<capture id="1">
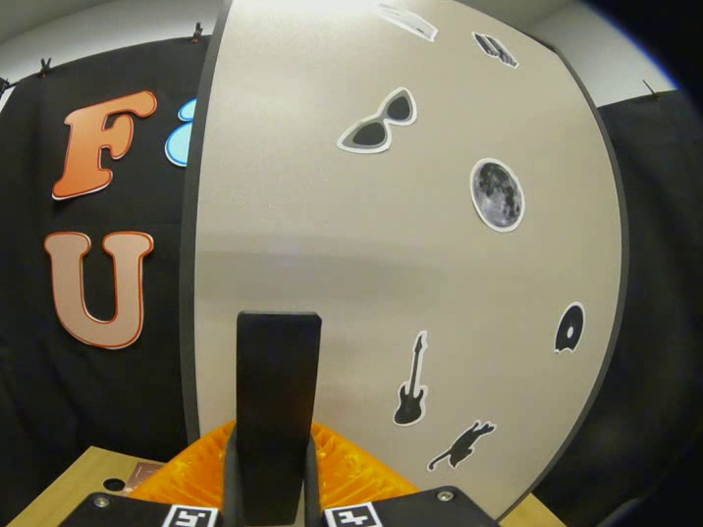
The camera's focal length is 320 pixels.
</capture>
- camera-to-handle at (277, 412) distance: 110 millimeters
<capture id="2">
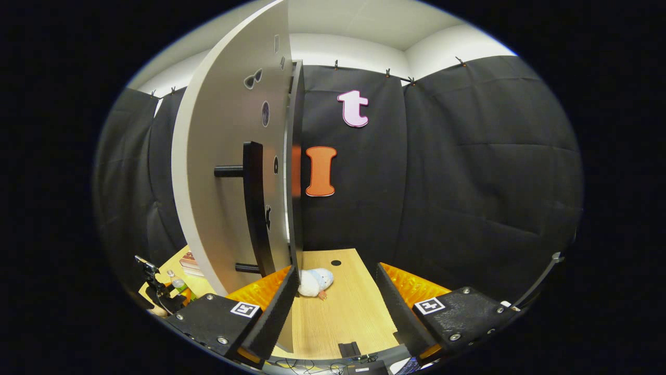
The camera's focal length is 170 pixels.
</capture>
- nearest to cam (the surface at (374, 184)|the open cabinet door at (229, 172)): the open cabinet door at (229, 172)
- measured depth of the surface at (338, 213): 850 millimeters
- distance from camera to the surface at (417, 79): 713 millimeters
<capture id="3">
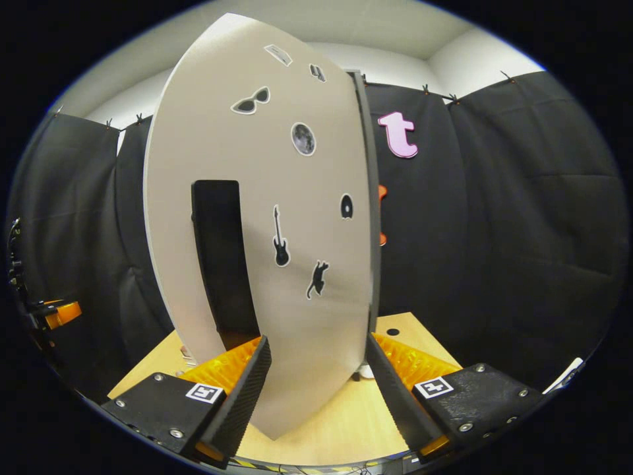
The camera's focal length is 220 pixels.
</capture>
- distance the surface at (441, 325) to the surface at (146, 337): 1331 millimeters
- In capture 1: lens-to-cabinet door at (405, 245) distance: 163 millimeters
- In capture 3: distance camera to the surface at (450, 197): 757 millimeters
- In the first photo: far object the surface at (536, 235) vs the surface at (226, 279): the surface at (536, 235)
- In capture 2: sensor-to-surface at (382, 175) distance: 843 millimeters
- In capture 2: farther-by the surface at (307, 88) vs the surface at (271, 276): 600 millimeters
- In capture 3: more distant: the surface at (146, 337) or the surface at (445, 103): the surface at (445, 103)
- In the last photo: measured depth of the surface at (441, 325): 814 millimeters
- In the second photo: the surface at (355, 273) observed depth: 614 millimeters
